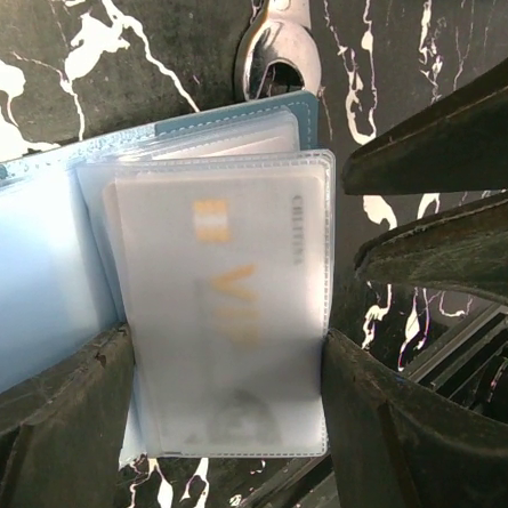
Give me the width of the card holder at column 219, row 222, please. Roughly 5.5 centimetres.
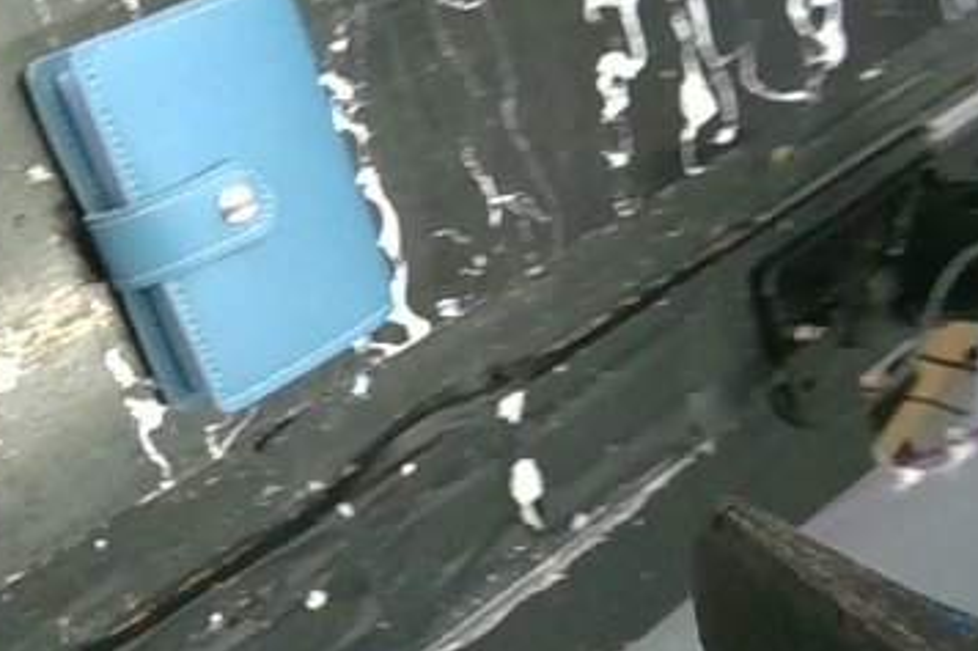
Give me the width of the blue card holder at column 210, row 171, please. Roughly 7.7 centimetres.
